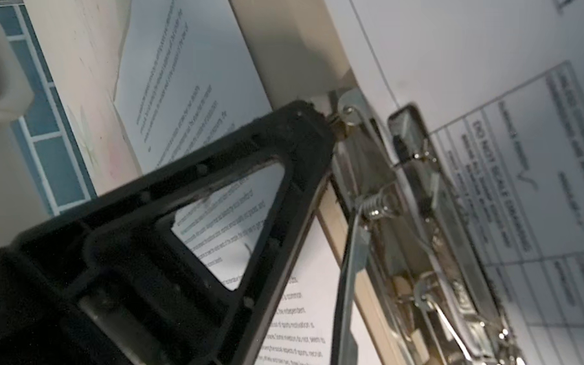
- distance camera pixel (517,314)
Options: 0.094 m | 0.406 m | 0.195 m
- 0.094 m
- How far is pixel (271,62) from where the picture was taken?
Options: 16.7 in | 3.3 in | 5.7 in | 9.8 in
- 5.7 in
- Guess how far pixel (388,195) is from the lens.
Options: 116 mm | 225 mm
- 116 mm
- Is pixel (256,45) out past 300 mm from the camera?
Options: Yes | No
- No
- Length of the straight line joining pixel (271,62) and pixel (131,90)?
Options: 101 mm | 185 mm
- 185 mm
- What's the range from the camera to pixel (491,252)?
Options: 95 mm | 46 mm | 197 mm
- 95 mm
